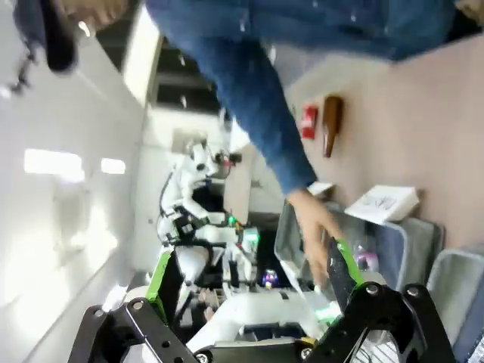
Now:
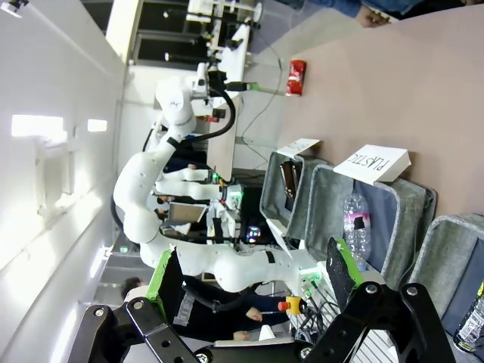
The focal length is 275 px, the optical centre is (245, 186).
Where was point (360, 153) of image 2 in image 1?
[370, 193]
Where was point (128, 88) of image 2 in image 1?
[147, 131]
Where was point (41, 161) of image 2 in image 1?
[59, 199]
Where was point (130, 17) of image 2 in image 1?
[147, 60]
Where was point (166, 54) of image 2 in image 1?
[184, 98]
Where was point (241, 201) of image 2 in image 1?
[257, 244]
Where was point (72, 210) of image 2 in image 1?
[87, 249]
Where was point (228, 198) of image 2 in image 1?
[244, 241]
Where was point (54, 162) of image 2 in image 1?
[71, 201]
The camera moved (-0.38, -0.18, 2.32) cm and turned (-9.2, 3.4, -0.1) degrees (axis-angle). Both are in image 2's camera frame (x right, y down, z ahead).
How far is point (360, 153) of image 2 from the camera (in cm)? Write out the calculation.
Match in image 1: (370, 193)
Lens distortion: too large to triangulate
Estimated depth: about 50.6 cm
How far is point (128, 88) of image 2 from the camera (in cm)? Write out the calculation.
Match in image 1: (147, 131)
Lens distortion: too large to triangulate
Estimated depth: about 500.5 cm
